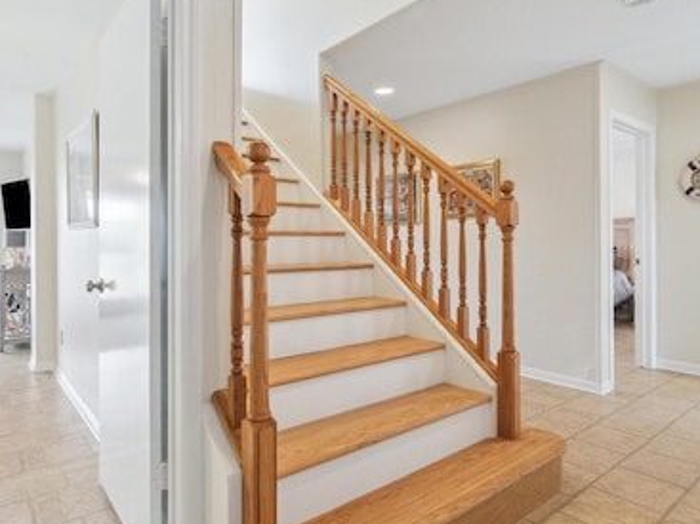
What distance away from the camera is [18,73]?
3419 mm

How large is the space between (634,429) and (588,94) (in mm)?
2299

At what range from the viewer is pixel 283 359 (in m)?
2.03

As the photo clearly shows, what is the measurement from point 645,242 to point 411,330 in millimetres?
2712

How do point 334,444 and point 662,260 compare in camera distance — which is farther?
point 662,260

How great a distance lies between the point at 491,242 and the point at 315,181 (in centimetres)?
164

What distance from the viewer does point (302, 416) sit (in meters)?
1.79

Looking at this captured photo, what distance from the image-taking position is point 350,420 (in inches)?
71.4

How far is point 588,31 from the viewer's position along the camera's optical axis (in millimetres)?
2878

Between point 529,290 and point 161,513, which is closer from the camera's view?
point 161,513

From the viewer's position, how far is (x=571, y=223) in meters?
3.54

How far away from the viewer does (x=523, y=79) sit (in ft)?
12.3

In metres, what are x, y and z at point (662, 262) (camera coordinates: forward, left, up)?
(3.96, -2.63, 0.01)

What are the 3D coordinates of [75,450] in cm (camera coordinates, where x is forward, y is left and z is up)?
(258, 147, -100)

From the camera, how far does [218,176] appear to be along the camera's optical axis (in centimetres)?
149

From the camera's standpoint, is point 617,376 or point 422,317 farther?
point 617,376

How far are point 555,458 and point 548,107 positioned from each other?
8.92ft

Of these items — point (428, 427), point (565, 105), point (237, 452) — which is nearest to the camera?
point (237, 452)

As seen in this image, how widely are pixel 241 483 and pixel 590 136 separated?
10.8 feet

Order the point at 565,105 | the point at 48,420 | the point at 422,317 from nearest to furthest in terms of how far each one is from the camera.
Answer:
1. the point at 422,317
2. the point at 48,420
3. the point at 565,105

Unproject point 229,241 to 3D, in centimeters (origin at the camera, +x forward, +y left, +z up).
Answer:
(154, 39, 7)

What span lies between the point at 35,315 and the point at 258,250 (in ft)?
12.3

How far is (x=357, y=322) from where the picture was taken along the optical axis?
2.30m
